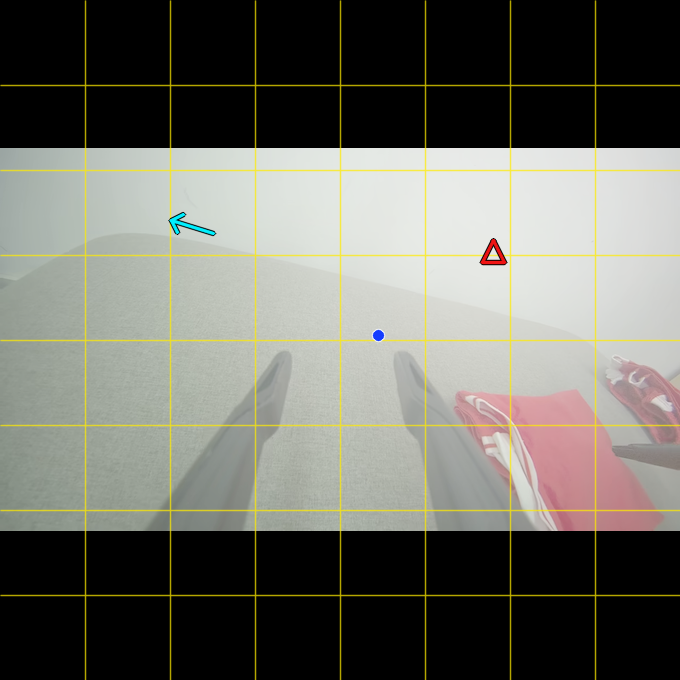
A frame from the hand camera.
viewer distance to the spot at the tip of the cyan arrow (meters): 0.540
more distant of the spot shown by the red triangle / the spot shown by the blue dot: spot shown by the red triangle
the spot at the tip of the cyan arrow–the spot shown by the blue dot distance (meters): 0.524
